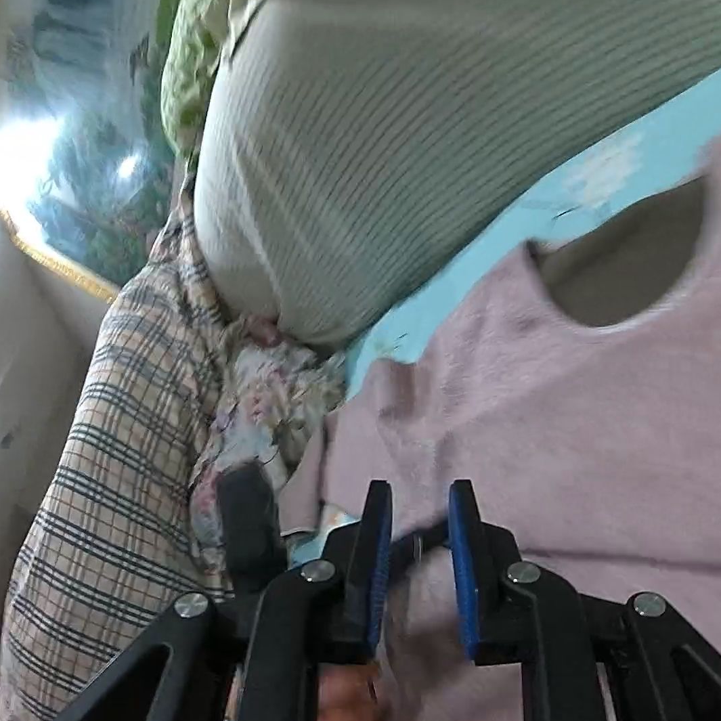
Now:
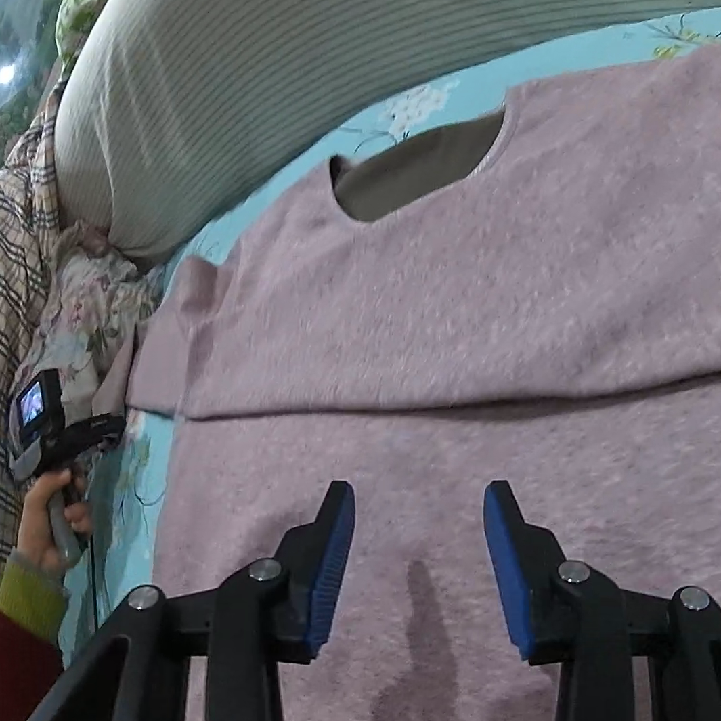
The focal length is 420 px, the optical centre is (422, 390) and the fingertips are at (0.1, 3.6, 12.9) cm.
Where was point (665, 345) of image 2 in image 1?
out of view
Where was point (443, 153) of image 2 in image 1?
[656, 232]
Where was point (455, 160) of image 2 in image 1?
[672, 236]
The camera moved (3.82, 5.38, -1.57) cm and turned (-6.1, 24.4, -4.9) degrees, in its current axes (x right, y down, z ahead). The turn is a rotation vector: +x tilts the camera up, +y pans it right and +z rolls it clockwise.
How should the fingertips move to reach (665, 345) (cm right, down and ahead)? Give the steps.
In image 1: out of view, so can't triangulate
Depth by eye ≈ 13.5 cm
Right of the camera ≈ 9.0 cm
Down from the camera ≈ -1.6 cm
From the fingertips = (right, down, depth) - fingertips = (9.0, -1.6, 13.5) - (0.1, 3.6, 12.9) = (8.9, -5.2, 0.6) cm
Between the fingers? no
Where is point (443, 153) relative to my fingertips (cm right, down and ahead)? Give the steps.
In image 1: (656, 232)
Lens distortion: too large to triangulate
Depth by eye ≈ 25.8 cm
Right of the camera ≈ 1.5 cm
Down from the camera ≈ -16.4 cm
From the fingertips = (right, down, depth) - fingertips = (1.5, -16.4, 25.8) - (0.1, 3.6, 12.9) = (1.4, -20.0, 12.9) cm
Between the fingers? no
